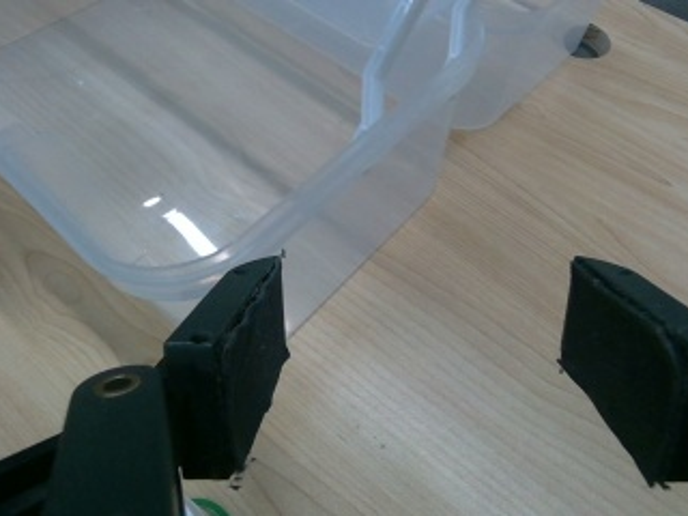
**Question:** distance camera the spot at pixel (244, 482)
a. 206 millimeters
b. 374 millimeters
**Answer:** a

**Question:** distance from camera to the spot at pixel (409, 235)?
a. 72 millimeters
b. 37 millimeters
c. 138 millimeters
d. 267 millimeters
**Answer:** d

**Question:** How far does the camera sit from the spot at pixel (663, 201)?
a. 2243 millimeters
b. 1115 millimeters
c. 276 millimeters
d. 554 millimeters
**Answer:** c

